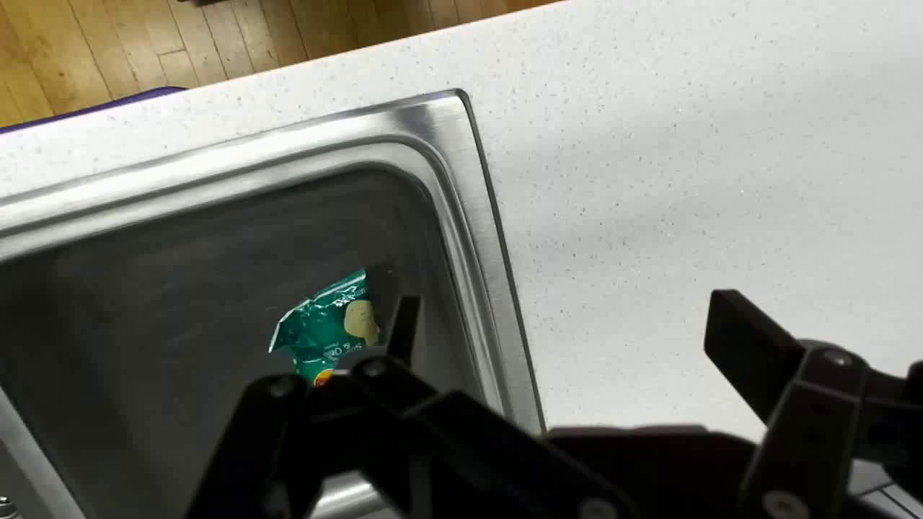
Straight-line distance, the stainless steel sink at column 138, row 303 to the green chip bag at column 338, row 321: 8 inches.
